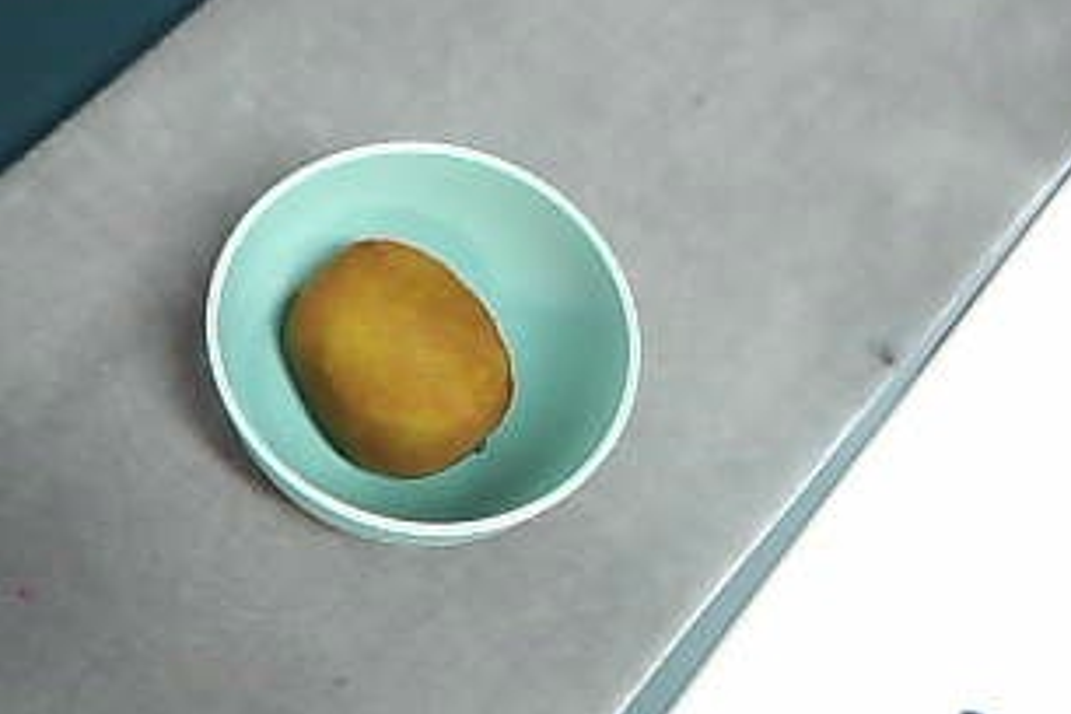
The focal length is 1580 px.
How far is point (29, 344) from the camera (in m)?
0.48
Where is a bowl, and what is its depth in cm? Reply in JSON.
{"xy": [484, 215], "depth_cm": 47.2}
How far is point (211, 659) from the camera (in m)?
0.44
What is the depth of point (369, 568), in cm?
46.1
